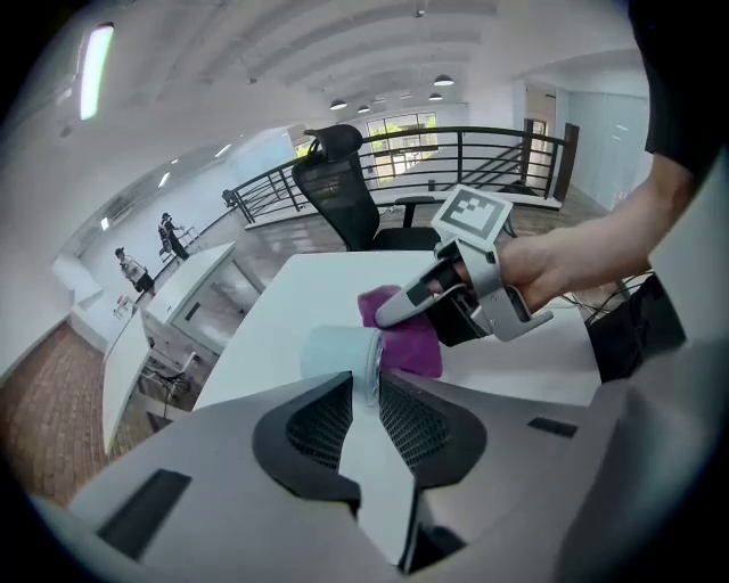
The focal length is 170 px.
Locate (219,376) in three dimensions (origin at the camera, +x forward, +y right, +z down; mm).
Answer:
(304, -331, 201)

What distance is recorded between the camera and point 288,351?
0.326 metres

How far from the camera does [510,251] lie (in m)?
0.128

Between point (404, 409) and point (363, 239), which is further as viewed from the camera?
point (363, 239)

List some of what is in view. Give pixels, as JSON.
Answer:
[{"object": "fan", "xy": [336, 352]}]

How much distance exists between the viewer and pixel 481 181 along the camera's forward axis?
2.385 meters

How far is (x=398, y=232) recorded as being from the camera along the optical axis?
3.475ft

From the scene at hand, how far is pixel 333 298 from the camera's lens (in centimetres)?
40.1

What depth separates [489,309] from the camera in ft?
0.453

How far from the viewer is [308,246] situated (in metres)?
2.224

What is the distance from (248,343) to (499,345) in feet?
1.706

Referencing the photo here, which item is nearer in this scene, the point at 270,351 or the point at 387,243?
the point at 270,351

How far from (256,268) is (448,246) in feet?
8.381

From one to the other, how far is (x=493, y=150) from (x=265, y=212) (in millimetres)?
4679

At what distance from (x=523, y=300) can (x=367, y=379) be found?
0.162 m

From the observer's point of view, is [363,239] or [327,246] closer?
[363,239]

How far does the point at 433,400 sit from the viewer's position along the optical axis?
0.211ft

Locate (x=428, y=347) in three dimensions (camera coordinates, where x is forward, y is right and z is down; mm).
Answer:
(183, 75, 66)
